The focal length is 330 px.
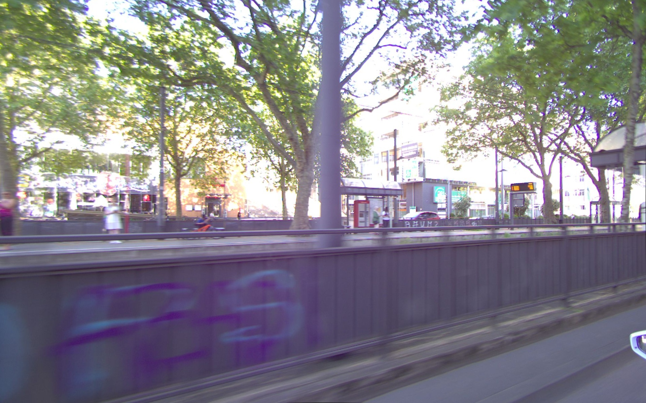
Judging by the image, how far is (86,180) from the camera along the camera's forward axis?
49162mm

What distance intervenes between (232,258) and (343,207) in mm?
8300

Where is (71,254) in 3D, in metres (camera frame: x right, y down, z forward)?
(-7.11, 1.36, 9.27)

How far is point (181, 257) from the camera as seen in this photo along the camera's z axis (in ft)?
34.1

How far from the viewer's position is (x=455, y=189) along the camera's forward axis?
59486 millimetres

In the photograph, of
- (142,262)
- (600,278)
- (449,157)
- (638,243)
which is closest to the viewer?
(600,278)

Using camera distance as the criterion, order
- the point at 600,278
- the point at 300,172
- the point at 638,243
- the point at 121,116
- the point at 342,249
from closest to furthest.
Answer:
the point at 342,249, the point at 600,278, the point at 638,243, the point at 300,172, the point at 121,116

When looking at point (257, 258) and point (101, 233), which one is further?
point (101, 233)

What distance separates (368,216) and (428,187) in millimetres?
37355

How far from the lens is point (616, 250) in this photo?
190 inches

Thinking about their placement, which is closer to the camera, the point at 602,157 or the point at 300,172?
the point at 602,157

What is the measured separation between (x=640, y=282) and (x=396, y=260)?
5499mm

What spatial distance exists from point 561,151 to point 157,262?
39740mm

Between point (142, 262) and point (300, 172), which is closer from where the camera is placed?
point (142, 262)

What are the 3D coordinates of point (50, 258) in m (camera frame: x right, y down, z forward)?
(-7.52, 1.43, 9.07)

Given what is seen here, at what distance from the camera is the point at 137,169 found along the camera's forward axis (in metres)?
34.4

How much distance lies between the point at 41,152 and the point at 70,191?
2672cm

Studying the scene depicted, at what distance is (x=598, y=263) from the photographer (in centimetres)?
462

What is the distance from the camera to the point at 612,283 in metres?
4.67

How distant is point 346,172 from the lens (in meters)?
2.59

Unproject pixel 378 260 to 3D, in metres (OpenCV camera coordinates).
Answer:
(1.60, 1.63, 10.01)

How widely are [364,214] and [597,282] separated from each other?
15550 millimetres

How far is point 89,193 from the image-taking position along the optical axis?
4933 centimetres
